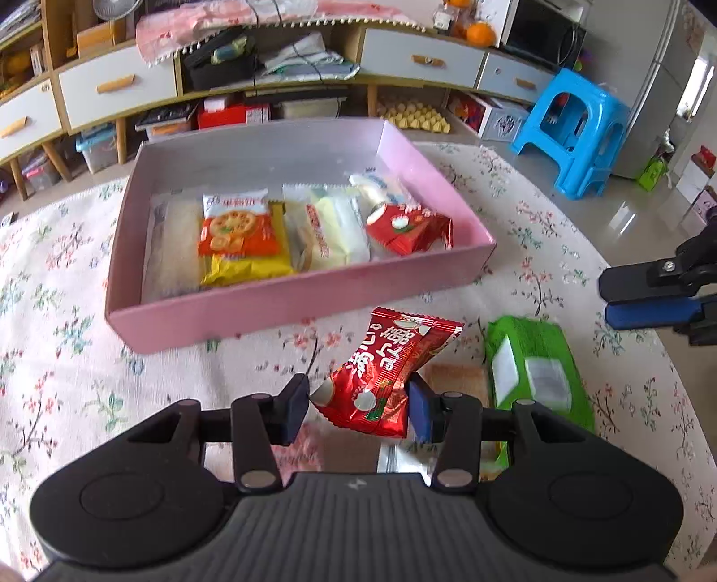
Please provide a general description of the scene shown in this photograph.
A black gripper holds a shiny red snack packet above a table covered with a floral cloth. A shallow pink box containing several packaged items sits on the table, and further packets lie beneath and beside the gripper. Drawers, storage containers and household items are visible in the background.

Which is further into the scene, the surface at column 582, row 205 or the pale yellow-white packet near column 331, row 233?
surface at column 582, row 205

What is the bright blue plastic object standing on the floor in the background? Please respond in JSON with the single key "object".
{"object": "stool"}

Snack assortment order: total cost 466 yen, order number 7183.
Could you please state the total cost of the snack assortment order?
The total cost of the order is 466 yen.

